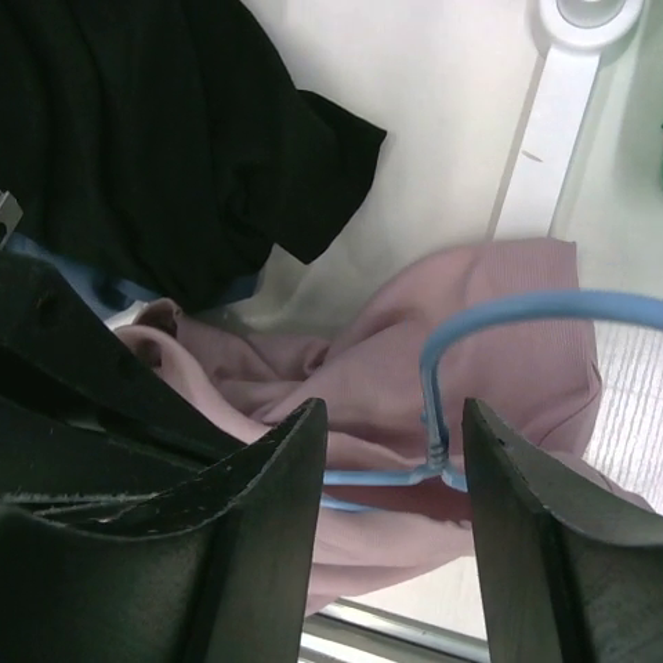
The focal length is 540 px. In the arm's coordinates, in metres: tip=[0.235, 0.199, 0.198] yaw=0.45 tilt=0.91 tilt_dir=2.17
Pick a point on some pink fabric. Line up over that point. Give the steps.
Pink fabric: pixel (532, 372)
Going straight down, the gripper lands at: (444, 382)
Offset right in the image ≈ 0.045 m
Offset up in the image ≈ 0.006 m
Image right, in the arm's axes = (cos(yaw), sin(yaw)) = (cos(0.45), sin(0.45)) = (0.900, 0.435)
Image up, in the arm's axes = (-sin(yaw), cos(yaw)) = (-0.435, 0.900)
Move = offset right × image right + offset up × image up = 0.045 × (0.900, 0.435) + 0.006 × (-0.435, 0.900) = (0.038, 0.025) m
Target = tip + move = (0.235, 0.199) + (0.038, 0.025) = (0.273, 0.224) m
Length of the move = √(0.038² + 0.025²) = 0.045 m
Lined up already (within 0.02 m)? 0.045 ≥ 0.02, so no
